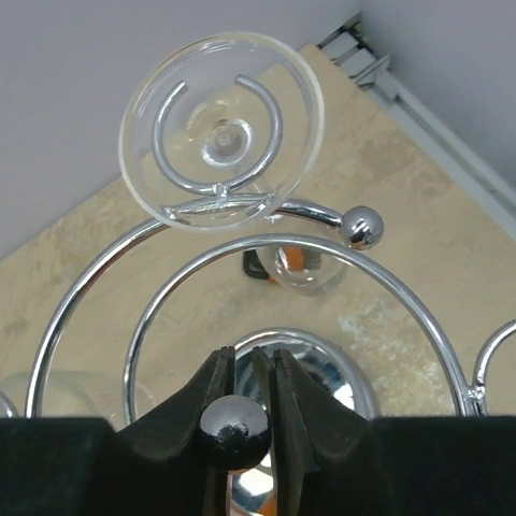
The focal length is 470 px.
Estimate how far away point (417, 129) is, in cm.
45.3
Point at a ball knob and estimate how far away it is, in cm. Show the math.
Position in the image: (234, 429)
Edge pixels: (234, 395), (234, 470)
Size in the image = 470 - 395 = 75 px
Real size ~ 1.4 cm
Depth = focal length * real size / size in the image = 470 * 1.4 / 75 = 8.8 cm
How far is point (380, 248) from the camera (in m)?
0.406
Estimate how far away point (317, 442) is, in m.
0.072
